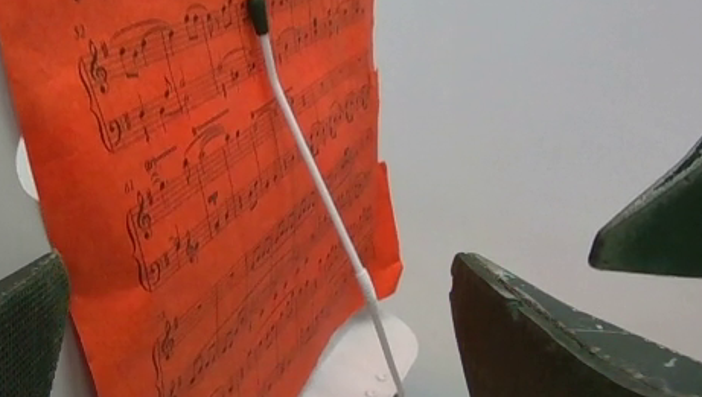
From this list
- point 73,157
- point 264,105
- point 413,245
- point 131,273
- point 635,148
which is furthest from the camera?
point 413,245

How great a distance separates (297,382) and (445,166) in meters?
0.495

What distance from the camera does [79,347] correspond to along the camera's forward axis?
153 mm

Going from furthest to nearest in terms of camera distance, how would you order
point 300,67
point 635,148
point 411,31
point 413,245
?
1. point 413,245
2. point 411,31
3. point 635,148
4. point 300,67

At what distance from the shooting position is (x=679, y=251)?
0.225m

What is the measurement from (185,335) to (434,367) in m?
0.713

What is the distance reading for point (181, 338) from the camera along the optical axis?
0.185 meters

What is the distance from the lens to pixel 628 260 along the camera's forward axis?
0.217 metres

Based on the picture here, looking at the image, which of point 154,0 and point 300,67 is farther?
point 300,67

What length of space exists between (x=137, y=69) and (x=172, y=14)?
2.0 centimetres

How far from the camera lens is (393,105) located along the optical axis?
0.746m

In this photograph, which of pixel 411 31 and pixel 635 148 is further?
pixel 411 31

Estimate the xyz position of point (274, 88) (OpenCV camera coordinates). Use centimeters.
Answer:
(-2.6, -3.6, 21.6)

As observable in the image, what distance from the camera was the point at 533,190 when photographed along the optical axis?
698 millimetres

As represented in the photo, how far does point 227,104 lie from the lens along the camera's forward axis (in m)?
0.195

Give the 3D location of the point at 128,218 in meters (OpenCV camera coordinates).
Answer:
(-0.056, 0.005, 0.159)

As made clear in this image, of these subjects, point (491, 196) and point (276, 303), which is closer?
point (276, 303)

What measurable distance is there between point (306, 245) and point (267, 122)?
62 mm

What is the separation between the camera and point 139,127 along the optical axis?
16.0cm

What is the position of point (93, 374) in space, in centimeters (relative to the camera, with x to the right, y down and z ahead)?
(-6.4, 4.4, 15.6)

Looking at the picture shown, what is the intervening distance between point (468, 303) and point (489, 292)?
1.3 centimetres

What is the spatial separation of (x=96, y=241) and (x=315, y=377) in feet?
0.548

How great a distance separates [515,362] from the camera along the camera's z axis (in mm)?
118
